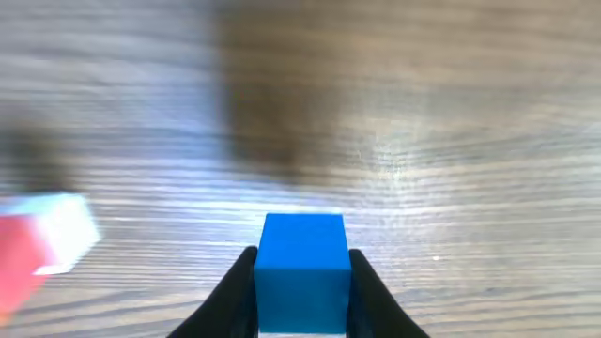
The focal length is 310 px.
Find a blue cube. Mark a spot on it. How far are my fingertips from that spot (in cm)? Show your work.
Where the fingertips would meet: at (302, 263), depth ≈ 9.8 cm
Blue cube: at (303, 261), depth ≈ 8.3 cm
Forward = object depth − fingertip depth = 8.3 − 9.8 = -1.5 cm
Right of the fingertips ≈ 0.0 cm
Down from the fingertips ≈ -0.5 cm
Straight-line distance = √(forward² + right² + down²) = √((-1.5)² + 0.0² + (-0.5)²) = 1.6 cm
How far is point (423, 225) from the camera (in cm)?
14.1
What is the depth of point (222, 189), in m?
0.13
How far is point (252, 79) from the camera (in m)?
0.11
